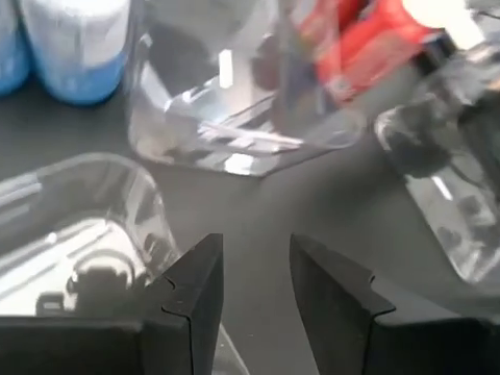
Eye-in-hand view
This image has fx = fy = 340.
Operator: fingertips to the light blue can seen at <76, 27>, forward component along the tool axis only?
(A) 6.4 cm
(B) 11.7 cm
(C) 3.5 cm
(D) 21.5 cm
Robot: (B) 11.7 cm
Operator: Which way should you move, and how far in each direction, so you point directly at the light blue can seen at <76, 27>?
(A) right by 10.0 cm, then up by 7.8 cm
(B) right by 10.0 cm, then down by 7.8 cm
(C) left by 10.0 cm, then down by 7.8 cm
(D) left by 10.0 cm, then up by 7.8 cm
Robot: (D) left by 10.0 cm, then up by 7.8 cm
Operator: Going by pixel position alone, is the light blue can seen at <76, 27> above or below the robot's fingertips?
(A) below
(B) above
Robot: (B) above
